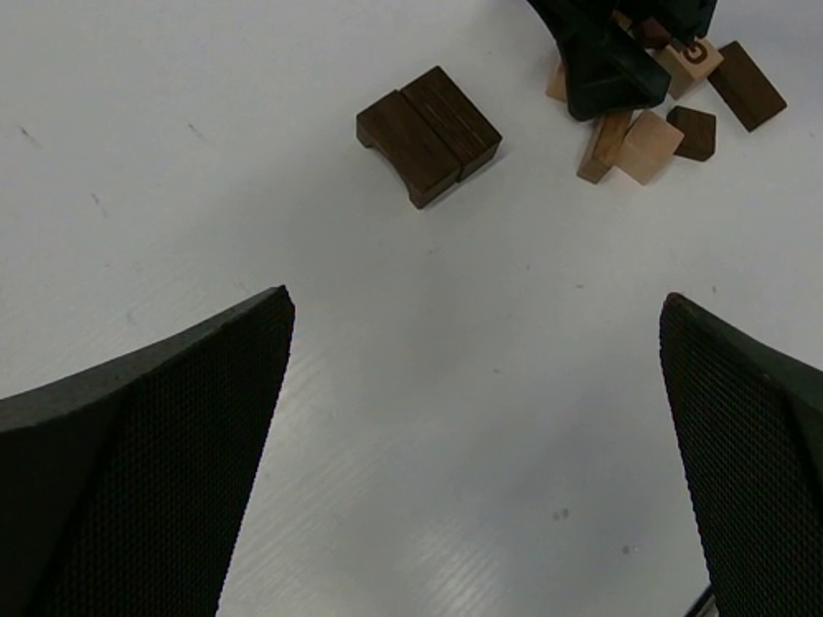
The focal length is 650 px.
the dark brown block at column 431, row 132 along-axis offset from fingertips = 19.4 cm
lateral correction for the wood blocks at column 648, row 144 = right
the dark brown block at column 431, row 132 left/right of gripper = left
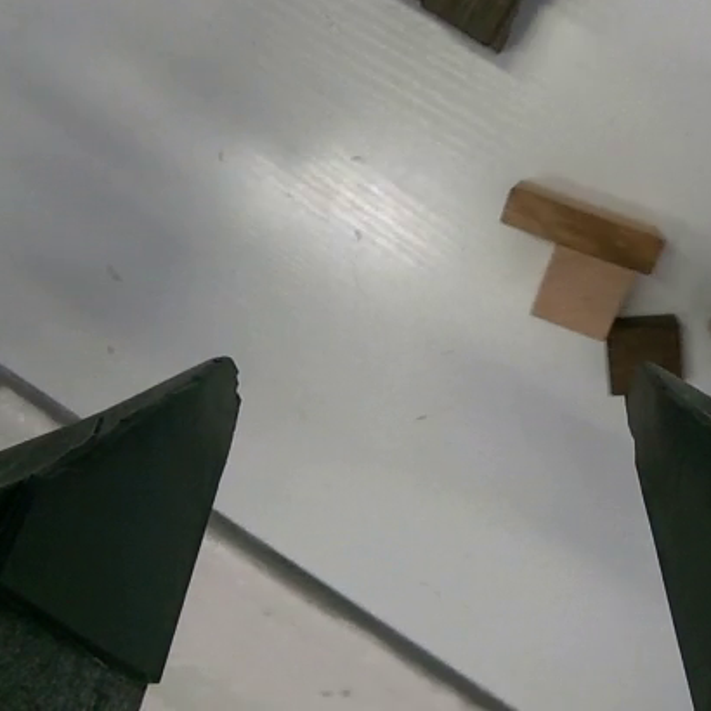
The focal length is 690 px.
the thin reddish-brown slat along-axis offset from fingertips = 9.6 cm
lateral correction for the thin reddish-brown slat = right
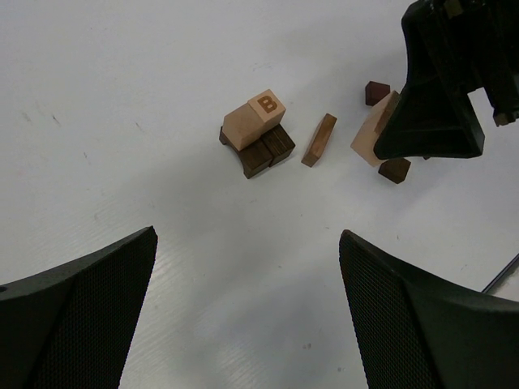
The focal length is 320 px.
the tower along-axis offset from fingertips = 18.2 cm
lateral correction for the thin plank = right
